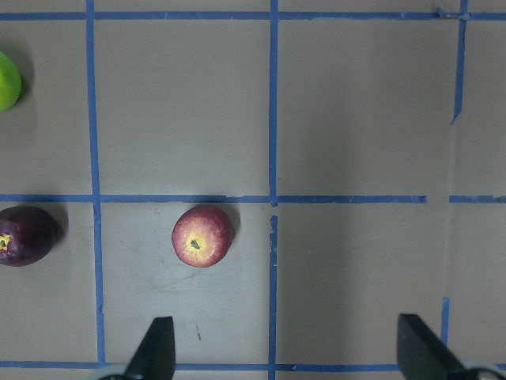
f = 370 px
> In this picture, how far from the camera is the red apple at pixel 202,233?
A: 44 centimetres
B: 232 centimetres
C: 133 centimetres
D: 77 centimetres
A
> What does the red apple at pixel 202,233 measure across?
A: 14 centimetres
B: 10 centimetres
C: 7 centimetres
D: 20 centimetres
C
> The dark purple apple at pixel 28,229 is how far from the camera?
A: 74 centimetres
B: 45 centimetres
B
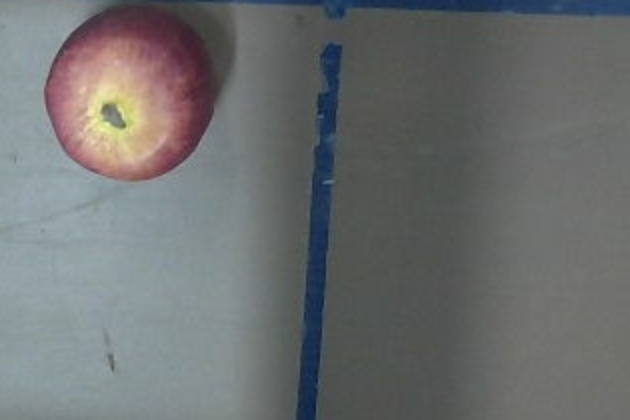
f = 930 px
> In this picture, how far from the camera is the red apple at pixel 131,87?
A: 39 centimetres
B: 80 centimetres
A
